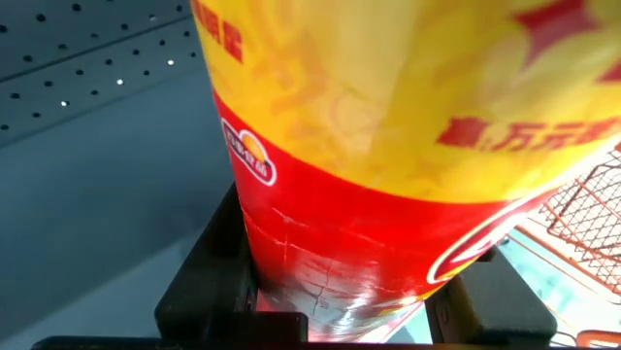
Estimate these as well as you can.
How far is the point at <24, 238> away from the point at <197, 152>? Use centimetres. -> Straight line: 14.1 cm.
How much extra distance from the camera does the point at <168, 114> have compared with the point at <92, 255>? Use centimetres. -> Approximately 6.8 cm.
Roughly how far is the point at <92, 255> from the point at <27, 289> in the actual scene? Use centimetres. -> That's roughly 4.3 cm.
